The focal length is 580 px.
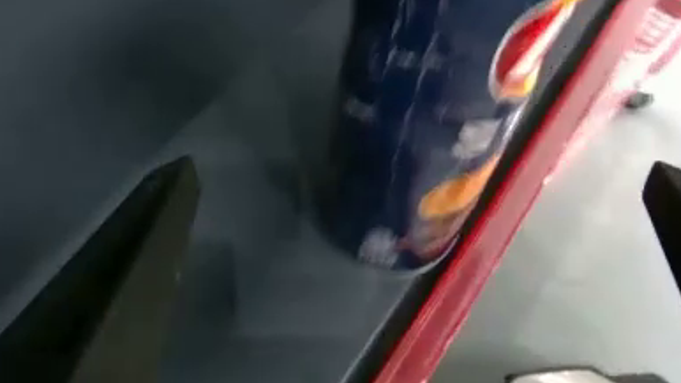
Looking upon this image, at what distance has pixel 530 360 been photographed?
3.962 ft

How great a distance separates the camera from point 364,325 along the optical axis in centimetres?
25.2

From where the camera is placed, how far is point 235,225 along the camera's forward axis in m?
0.272

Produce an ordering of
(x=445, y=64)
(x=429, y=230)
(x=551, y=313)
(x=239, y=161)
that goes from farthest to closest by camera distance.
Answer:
(x=551, y=313) → (x=239, y=161) → (x=429, y=230) → (x=445, y=64)

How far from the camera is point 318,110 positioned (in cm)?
30.4

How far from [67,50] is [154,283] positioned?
0.255 metres

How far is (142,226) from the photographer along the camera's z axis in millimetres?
104

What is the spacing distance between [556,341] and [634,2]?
3.366 ft

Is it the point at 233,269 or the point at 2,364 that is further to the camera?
the point at 233,269

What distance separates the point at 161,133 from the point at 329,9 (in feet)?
0.390

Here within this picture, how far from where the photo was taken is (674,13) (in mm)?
662

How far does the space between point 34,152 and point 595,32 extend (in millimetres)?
312

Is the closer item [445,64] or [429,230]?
[445,64]

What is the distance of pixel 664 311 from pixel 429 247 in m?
1.264

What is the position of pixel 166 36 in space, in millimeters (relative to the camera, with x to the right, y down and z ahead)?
(-93, -84, 322)

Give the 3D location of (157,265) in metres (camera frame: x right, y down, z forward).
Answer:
(-0.032, 0.013, 0.105)

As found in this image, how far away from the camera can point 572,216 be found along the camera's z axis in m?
1.350

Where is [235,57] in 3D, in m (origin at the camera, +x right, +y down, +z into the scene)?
(-0.056, -0.072, 0.317)

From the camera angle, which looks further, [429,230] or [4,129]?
[4,129]

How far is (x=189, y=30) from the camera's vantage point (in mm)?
324

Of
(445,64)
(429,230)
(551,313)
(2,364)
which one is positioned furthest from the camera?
(551,313)

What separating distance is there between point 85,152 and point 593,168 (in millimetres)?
1347

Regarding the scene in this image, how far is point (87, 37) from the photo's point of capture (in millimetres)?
319
